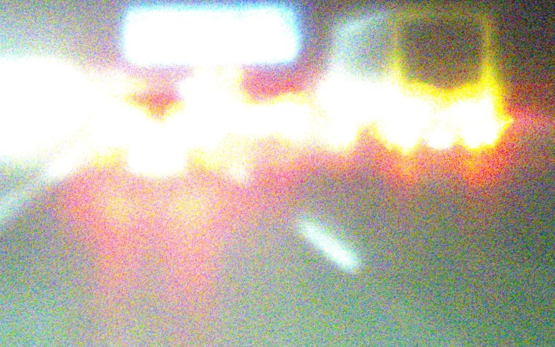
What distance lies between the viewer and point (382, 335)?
11783 millimetres

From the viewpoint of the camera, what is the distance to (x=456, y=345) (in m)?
11.6

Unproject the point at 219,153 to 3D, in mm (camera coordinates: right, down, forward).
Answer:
(-904, -299, 28839)

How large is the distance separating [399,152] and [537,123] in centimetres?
359

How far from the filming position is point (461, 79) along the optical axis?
48.0m

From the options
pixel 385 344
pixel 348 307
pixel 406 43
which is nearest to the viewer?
pixel 385 344

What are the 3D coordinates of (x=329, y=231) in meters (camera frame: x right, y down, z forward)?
(0.59, 0.65, 21.12)

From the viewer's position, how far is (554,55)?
48022 mm

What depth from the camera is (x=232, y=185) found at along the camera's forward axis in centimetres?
2888

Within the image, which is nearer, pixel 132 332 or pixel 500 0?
pixel 132 332

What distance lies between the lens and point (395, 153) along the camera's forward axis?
157ft

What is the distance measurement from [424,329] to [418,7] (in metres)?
36.2

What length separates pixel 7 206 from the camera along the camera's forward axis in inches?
1006

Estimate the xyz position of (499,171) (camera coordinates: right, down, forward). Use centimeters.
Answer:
(569, -5, 4802)

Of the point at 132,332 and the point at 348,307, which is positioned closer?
the point at 132,332

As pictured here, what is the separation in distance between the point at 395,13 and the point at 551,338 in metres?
36.0

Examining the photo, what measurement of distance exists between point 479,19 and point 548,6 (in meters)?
1.76

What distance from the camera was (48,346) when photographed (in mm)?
11333

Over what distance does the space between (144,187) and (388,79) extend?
20.1m

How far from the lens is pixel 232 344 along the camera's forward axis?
11.4m

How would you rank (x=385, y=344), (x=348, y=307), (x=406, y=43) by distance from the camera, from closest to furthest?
(x=385, y=344) → (x=348, y=307) → (x=406, y=43)

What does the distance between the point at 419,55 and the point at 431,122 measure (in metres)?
1.74

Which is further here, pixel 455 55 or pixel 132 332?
pixel 455 55
